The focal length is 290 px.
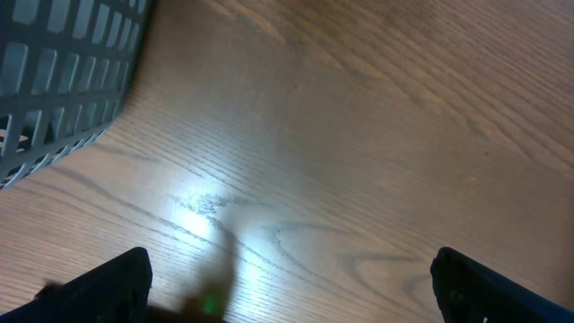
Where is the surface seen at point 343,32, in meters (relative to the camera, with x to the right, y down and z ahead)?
(0.061, -0.145, 0.326)

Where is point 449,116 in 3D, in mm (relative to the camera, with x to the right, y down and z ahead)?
(197, -57, 357)

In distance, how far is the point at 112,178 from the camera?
34.5 cm

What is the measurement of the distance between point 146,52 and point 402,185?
0.34 m

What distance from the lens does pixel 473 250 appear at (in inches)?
15.84

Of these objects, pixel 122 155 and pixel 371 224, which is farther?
pixel 371 224

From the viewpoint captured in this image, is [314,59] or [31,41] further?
[314,59]

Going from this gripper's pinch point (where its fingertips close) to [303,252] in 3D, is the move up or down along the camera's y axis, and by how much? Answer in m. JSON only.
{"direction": "down", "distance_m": 0.086}

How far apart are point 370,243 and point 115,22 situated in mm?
365

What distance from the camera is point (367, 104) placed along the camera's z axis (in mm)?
346

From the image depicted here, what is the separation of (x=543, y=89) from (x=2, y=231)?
2.245 feet

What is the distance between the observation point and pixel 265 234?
0.38m

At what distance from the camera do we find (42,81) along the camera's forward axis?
161mm

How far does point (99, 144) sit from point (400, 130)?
35.8 centimetres

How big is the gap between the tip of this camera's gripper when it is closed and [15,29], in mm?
158

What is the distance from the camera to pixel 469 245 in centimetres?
40.0

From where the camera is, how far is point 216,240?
372 millimetres

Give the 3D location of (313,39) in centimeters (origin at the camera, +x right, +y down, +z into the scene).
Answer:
(2.7, -13.7, 32.6)

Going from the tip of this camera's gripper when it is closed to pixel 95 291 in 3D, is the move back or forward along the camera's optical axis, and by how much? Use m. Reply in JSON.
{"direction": "back", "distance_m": 0.022}

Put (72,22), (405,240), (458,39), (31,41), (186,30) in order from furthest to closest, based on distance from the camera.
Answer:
(405,240) → (458,39) → (186,30) → (72,22) → (31,41)

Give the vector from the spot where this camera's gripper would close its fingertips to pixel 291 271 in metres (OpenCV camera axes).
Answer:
(0.003, 0.113, 0.295)

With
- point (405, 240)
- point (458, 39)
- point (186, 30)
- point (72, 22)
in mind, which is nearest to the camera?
point (72, 22)

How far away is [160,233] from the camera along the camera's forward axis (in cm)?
36.5

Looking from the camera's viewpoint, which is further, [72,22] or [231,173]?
[231,173]

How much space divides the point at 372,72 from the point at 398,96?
0.142ft

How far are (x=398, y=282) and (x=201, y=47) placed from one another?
396 mm

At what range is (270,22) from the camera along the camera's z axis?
0.32m
